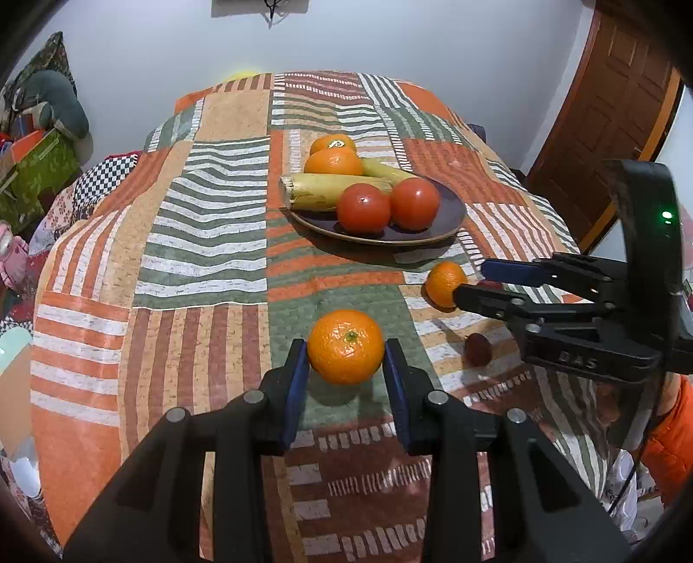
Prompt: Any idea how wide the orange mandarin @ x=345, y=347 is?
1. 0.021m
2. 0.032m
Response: 2

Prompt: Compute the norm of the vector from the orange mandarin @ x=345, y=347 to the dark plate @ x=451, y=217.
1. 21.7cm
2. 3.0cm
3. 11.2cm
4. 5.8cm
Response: 1

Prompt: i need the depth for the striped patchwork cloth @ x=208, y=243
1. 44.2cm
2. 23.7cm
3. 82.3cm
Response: 2

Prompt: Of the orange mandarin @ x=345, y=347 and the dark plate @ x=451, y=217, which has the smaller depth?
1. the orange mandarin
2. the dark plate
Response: 1

